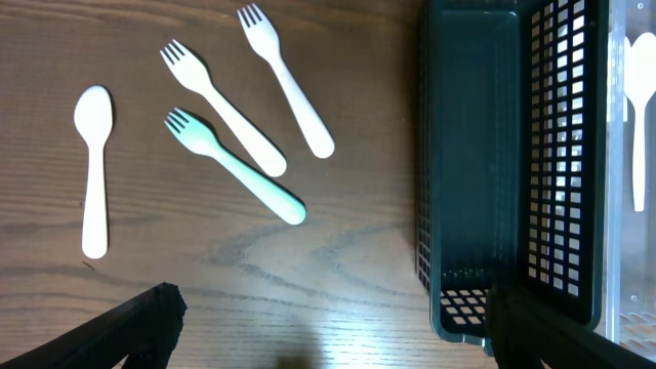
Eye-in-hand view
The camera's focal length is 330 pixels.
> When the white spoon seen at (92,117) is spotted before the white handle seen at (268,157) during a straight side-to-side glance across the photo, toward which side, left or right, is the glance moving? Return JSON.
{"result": "right"}
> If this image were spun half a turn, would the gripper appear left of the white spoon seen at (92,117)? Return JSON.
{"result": "yes"}
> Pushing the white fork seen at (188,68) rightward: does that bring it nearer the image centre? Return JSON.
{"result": "yes"}
